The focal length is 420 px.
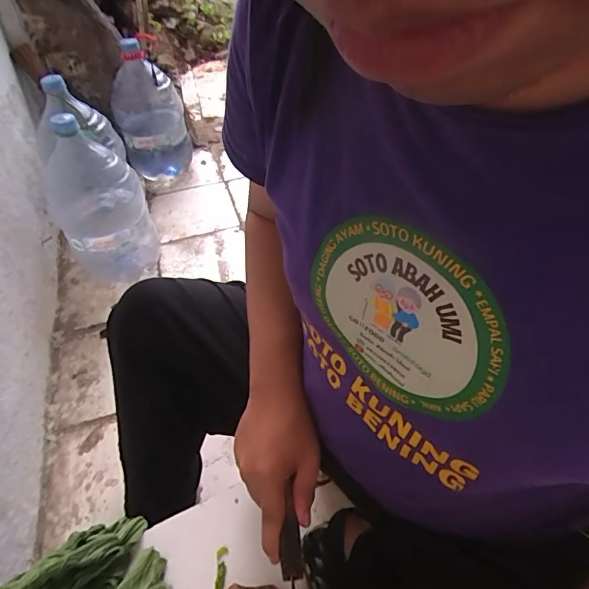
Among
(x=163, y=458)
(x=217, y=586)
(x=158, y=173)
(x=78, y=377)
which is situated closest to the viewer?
(x=217, y=586)

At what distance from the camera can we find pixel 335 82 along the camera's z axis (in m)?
0.25

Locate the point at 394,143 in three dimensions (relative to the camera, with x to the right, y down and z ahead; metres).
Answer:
(0.054, -0.082, 0.231)

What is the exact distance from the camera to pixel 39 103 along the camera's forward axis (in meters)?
1.35

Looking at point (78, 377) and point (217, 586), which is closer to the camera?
point (217, 586)

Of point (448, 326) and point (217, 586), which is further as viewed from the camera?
point (217, 586)

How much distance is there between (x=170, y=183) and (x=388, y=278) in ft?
4.63

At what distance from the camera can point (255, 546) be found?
45.1 cm

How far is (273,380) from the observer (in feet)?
1.50

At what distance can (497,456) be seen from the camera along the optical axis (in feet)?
0.89

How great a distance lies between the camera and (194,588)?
438mm

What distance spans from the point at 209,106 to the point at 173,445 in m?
1.70

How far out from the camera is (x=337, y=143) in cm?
26.5

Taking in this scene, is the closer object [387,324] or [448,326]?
[448,326]

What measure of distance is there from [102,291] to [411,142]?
3.707 feet

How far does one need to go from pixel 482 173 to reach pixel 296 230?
6.07 inches

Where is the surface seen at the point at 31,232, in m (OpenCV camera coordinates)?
(-0.686, -0.163, 1.105)

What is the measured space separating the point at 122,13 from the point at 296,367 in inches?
63.32

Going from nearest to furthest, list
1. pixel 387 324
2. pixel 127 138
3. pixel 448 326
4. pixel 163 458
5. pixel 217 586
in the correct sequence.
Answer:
1. pixel 448 326
2. pixel 387 324
3. pixel 217 586
4. pixel 163 458
5. pixel 127 138

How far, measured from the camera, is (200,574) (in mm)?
446

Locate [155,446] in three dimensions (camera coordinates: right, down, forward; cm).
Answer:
(-23.1, 25.3, 70.5)

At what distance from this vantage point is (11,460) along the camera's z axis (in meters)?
0.77

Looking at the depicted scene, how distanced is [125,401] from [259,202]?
0.43m
